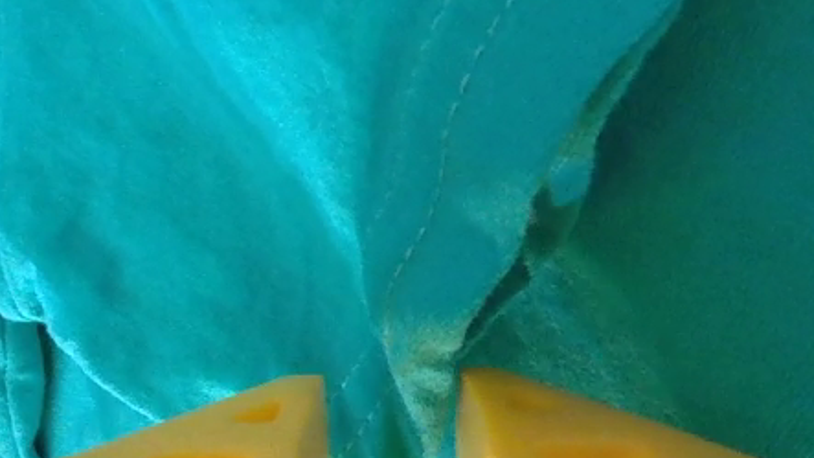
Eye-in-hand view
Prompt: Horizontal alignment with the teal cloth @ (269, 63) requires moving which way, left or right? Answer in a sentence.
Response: That's left.

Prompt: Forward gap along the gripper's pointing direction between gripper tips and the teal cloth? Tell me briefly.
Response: 27 millimeters in the pointing direction.

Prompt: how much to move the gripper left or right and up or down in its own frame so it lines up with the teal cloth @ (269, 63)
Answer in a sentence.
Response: Go 17 millimeters left and 37 millimeters up.

